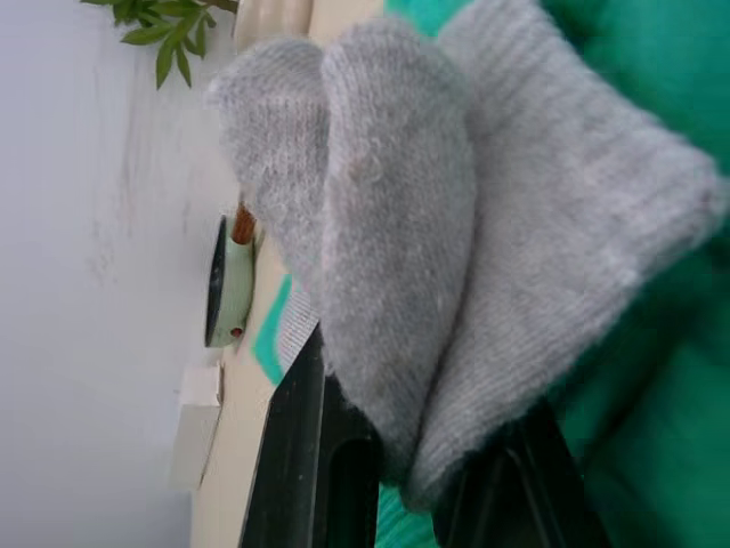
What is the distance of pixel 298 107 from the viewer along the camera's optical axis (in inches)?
2.80

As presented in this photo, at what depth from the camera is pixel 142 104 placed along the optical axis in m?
0.665

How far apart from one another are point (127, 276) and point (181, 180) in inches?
7.51

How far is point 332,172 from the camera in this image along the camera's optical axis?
0.197ft

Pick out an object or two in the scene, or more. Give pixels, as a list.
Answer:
- socks (456,227)

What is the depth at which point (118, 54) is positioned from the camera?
0.635m

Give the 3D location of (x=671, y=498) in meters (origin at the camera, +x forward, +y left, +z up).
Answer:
(0.067, -0.046, -0.035)

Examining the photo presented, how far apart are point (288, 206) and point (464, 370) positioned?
0.118 ft

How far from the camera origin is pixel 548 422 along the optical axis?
2.49 inches

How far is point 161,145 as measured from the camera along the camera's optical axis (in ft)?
2.268

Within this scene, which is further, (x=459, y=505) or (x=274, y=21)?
(x=274, y=21)

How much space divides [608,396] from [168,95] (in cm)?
74.1

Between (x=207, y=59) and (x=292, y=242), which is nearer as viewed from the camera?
(x=292, y=242)

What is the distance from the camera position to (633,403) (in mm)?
71

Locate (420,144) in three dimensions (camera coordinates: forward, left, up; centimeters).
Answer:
(6.0, -0.7, 1.7)

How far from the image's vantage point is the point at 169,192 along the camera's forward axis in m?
0.718
